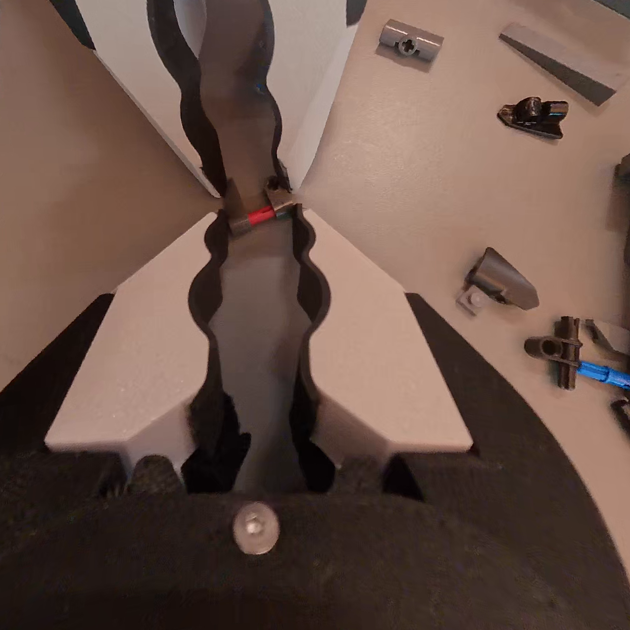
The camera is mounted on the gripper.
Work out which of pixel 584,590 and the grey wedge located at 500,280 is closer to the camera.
Pixel 584,590
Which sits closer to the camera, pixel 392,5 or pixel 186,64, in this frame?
Pixel 186,64
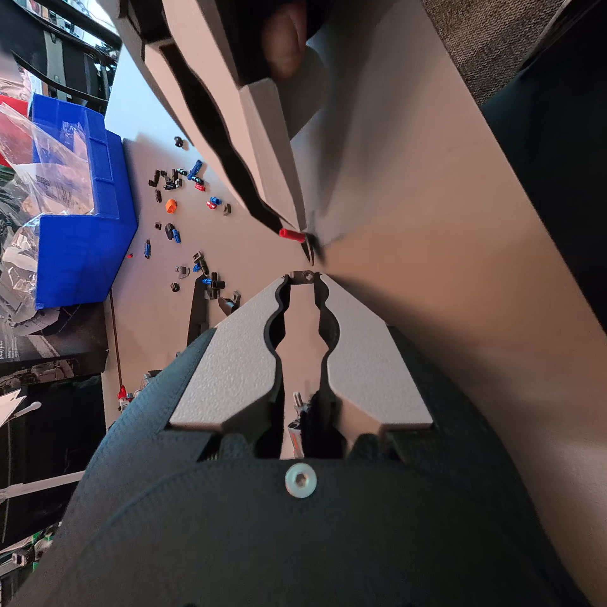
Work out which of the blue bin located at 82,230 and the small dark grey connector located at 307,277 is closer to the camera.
The small dark grey connector
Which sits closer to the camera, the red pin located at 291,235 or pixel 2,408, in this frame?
The red pin located at 291,235
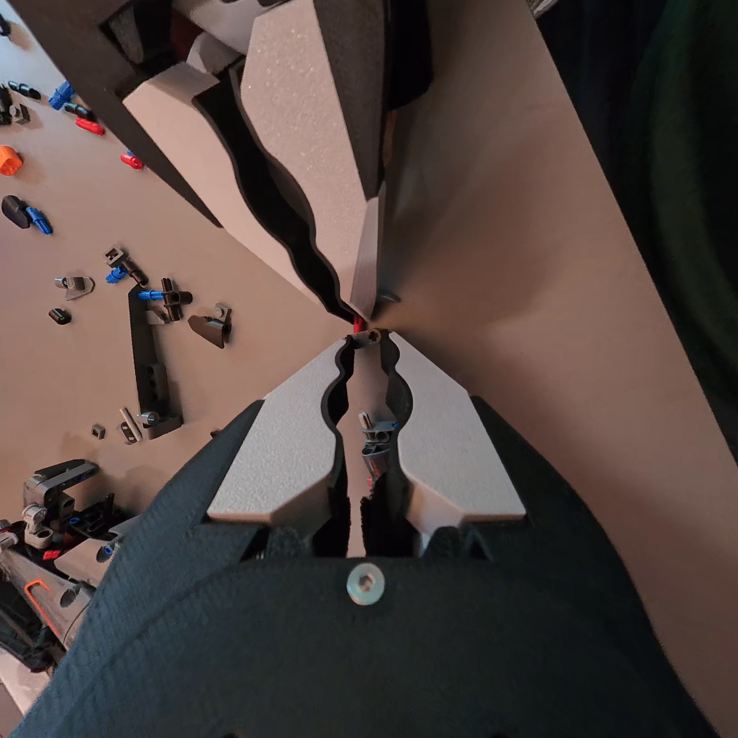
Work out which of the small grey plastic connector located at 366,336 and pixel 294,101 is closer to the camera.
Pixel 294,101
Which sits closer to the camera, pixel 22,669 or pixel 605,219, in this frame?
Pixel 605,219
